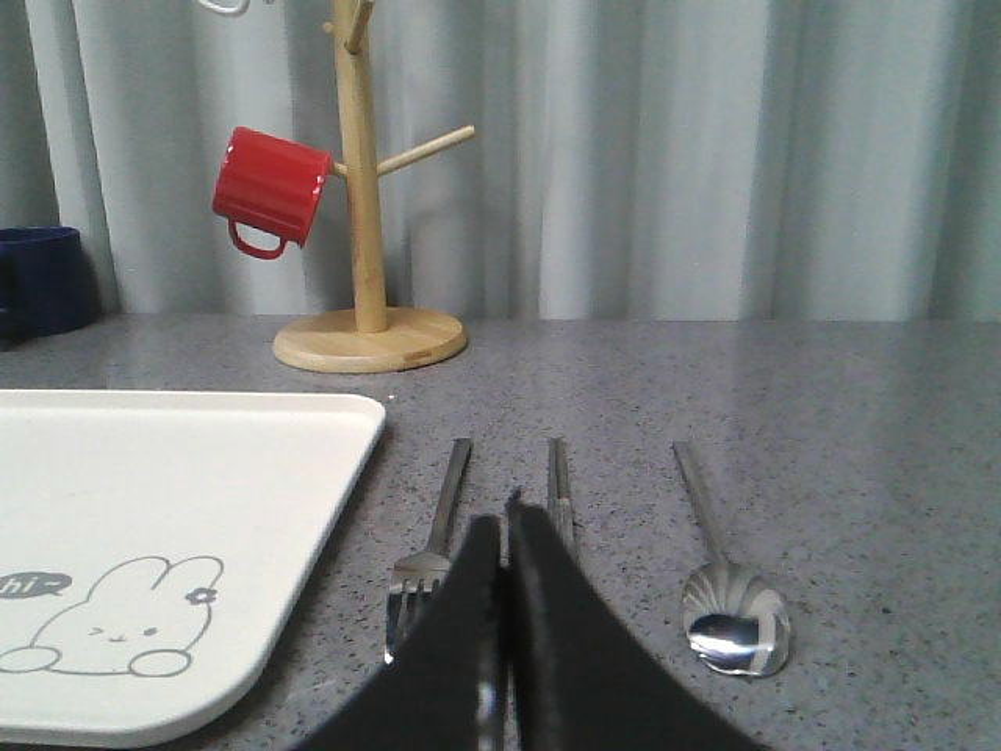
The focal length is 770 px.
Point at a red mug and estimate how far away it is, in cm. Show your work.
Location: (269, 186)
Opposite edges: (218, 181), (315, 212)
Size in the image = sqrt((315 - 218)^2 + (212 - 181)^2) = 102 px
Physical size: about 6.7 cm
Distance = focal length * physical size / size in the image = 770 * 6.7 / 102 = 50.6 cm
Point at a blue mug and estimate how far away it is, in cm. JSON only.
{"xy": [50, 296], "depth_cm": 64.1}
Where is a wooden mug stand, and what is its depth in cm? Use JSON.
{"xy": [373, 337], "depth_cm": 59.2}
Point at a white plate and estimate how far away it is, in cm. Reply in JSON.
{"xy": [168, 520], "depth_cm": 35.4}
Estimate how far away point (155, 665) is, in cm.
26.2
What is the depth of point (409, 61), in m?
0.63
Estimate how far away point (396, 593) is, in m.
0.28
